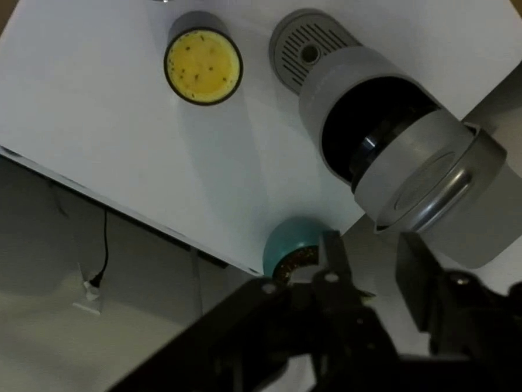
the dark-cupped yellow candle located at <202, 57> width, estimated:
0.088 meters
